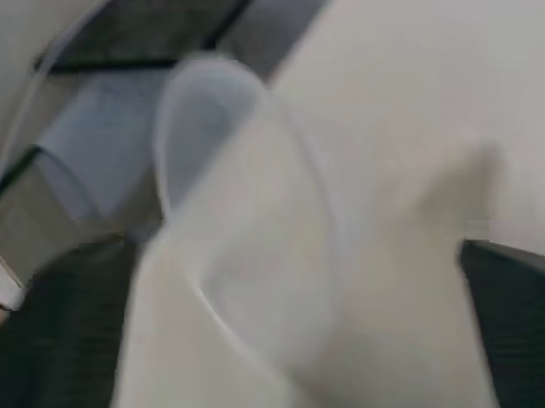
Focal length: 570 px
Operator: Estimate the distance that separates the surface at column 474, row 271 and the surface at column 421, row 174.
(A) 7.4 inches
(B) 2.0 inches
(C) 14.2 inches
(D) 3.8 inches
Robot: B
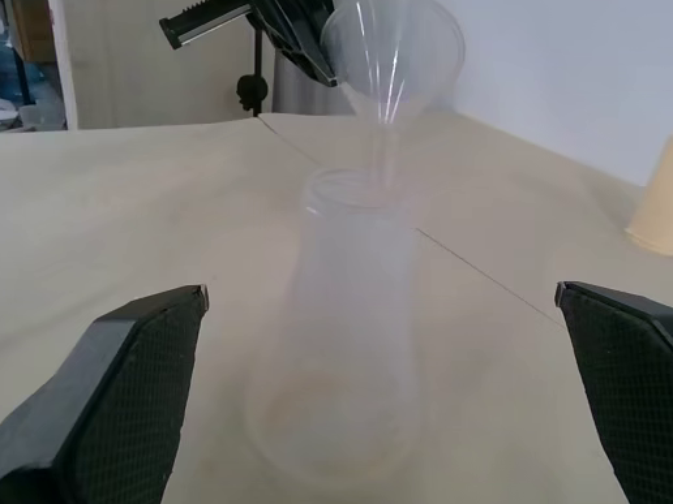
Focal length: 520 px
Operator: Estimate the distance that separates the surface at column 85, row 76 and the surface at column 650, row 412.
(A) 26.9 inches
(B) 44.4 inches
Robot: B
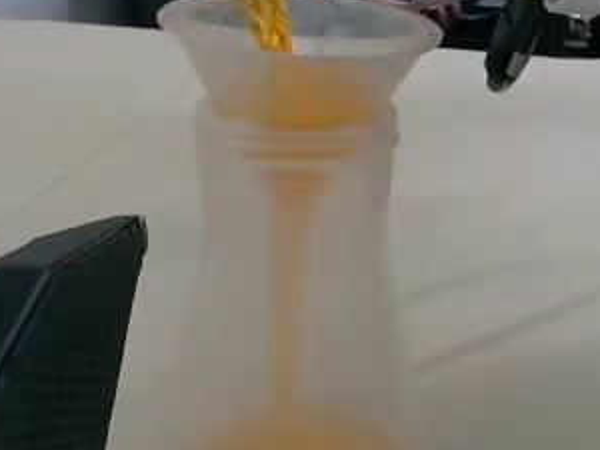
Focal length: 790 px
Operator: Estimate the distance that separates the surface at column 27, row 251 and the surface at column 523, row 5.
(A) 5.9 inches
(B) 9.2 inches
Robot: A
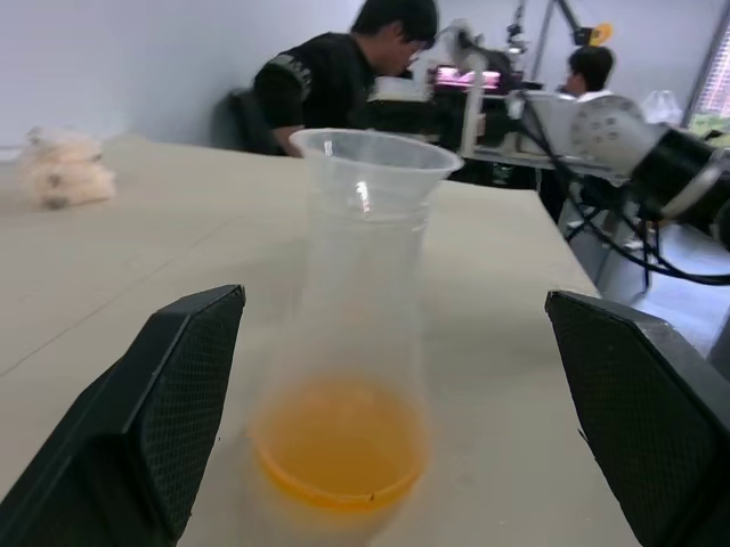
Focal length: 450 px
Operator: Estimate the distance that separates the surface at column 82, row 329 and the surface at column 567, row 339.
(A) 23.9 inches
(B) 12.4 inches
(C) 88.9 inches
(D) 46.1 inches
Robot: B
